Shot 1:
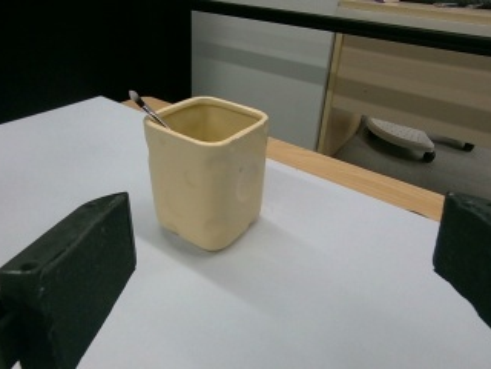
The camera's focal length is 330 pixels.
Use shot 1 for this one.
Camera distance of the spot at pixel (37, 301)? 5.2 cm.
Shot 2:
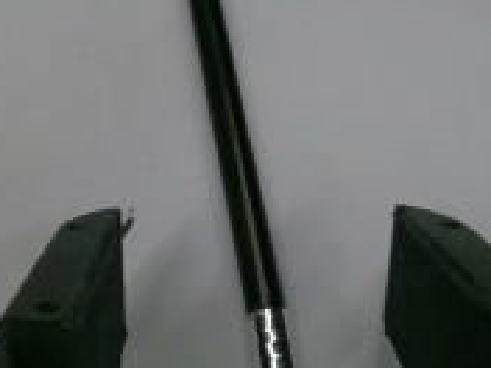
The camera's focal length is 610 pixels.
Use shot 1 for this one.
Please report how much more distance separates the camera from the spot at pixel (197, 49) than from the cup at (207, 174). 145.1 cm.
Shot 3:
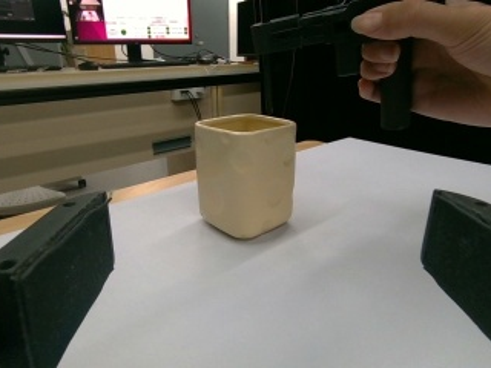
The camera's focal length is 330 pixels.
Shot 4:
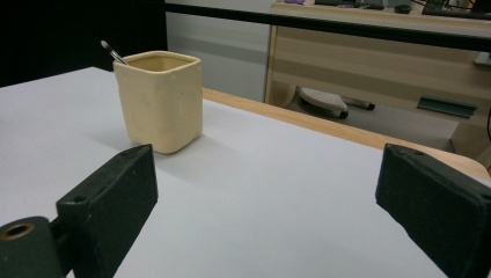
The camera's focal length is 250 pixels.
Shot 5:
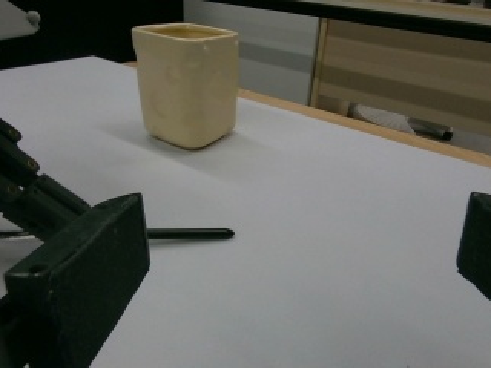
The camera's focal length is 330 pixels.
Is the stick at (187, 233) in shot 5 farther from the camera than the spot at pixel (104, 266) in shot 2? Yes.
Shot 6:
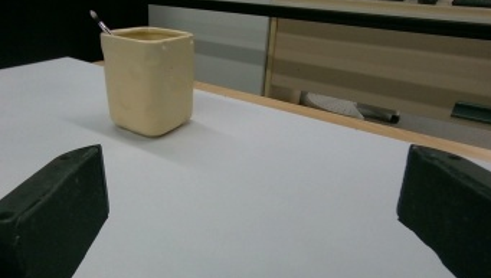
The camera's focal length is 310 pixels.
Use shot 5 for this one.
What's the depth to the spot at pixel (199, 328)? 17.8 cm.
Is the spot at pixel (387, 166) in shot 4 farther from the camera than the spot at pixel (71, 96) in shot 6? No.
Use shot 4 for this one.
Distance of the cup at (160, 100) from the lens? 27.2 cm.
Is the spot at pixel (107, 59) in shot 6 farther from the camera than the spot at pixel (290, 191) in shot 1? No.
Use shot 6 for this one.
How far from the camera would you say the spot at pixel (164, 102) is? 33.2 cm.
